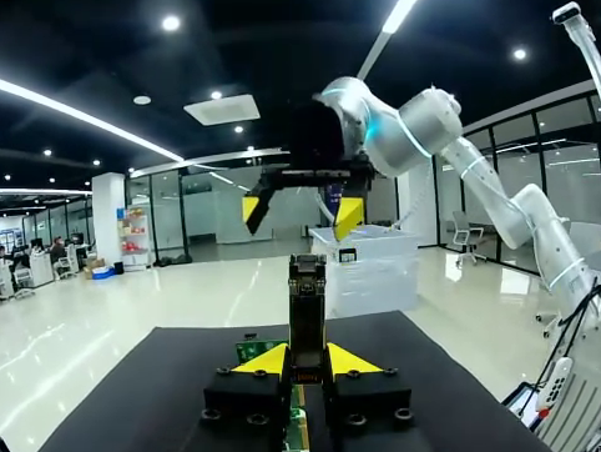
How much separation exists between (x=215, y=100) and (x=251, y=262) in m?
3.196

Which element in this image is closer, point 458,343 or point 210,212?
point 458,343

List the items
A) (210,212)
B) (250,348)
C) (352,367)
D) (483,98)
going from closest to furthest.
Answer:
1. (352,367)
2. (250,348)
3. (483,98)
4. (210,212)

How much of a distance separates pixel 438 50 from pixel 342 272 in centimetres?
264.5

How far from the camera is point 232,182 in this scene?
5.628m

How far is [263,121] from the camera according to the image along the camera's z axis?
13.929 ft

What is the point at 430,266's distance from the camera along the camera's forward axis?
13.578 feet

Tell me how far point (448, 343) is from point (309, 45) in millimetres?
3049

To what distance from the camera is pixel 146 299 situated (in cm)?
320.4

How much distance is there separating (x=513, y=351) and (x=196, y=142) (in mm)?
5731

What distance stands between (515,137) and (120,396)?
4751mm

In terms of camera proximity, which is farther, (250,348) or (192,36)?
(192,36)

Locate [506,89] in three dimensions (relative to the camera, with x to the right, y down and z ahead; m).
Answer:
(2.810, -2.007, 2.439)

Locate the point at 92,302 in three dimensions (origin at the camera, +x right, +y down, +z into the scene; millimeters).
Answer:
(-3227, 1081, 2978)

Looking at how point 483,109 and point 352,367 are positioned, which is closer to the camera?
point 352,367

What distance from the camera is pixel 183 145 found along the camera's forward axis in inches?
190.99

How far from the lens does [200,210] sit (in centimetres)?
552.8

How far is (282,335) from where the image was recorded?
564 mm

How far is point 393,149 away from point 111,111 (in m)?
4.027

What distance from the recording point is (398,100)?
3.514m

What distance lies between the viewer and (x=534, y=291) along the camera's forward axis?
2.287m

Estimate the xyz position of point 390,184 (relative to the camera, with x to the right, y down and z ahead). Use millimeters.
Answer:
(2022, -968, 5638)

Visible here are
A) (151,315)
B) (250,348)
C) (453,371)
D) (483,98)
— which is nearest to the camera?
(250,348)
